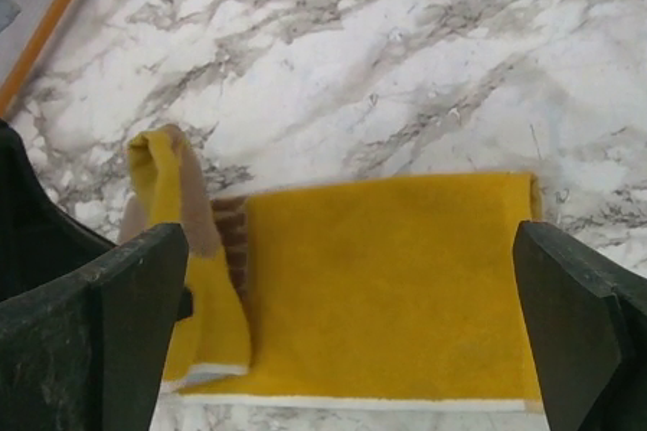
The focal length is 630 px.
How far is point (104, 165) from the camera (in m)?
0.513
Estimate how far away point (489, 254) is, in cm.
33.2
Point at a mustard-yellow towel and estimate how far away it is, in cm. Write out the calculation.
Position in the image: (385, 319)
Opposite edges: (361, 182), (361, 407)
Size in pixels = 407 - 182 = 225 px
True size: about 13.0 cm
Distance = focal length * true size / size in pixels = 630 * 13.0 / 225 = 36.4 cm
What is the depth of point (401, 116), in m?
0.393
